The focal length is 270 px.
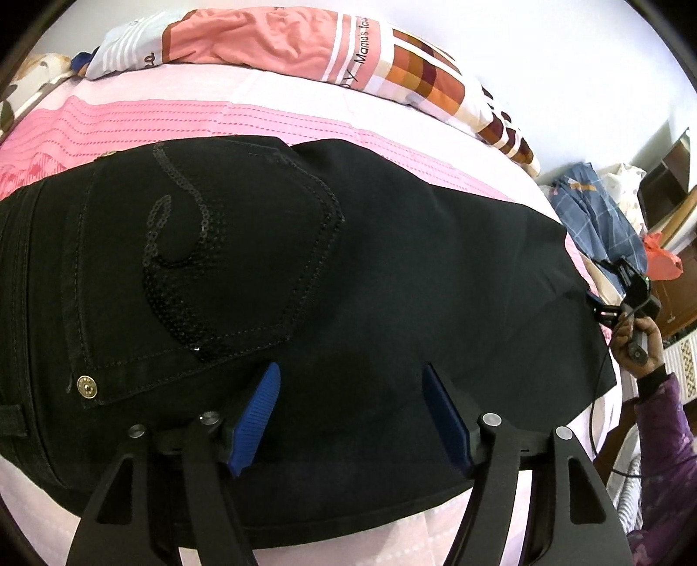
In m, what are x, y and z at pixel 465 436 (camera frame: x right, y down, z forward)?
(0.034, 0.042, 0.065)

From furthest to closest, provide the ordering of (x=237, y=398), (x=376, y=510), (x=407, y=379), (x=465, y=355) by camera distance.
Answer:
(x=465, y=355) > (x=407, y=379) > (x=376, y=510) > (x=237, y=398)

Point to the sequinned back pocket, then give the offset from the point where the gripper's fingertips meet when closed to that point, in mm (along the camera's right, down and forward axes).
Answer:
(226,244), offset (-54, -57, -23)

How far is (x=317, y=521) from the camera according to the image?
92mm

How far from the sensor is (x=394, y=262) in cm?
15.7

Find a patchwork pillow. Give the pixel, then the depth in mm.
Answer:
(392, 75), 330 mm

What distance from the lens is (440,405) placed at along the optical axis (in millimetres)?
88

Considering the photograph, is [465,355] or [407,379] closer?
[407,379]

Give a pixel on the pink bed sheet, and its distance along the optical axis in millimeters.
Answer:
(183, 122), 187 millimeters

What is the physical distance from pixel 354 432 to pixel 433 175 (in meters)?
0.30

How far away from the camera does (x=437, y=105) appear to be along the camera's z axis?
0.40m

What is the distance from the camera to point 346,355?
0.428ft

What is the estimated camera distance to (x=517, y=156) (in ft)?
1.72

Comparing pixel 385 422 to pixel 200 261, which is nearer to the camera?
pixel 200 261

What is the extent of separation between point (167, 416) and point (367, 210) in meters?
0.15

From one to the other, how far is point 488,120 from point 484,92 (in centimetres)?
10.4

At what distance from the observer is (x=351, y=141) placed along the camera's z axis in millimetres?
263

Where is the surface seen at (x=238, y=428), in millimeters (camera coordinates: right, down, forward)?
(-33, 41, 68)

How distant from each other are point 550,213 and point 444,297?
57.4cm

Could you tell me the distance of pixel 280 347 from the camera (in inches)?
4.64
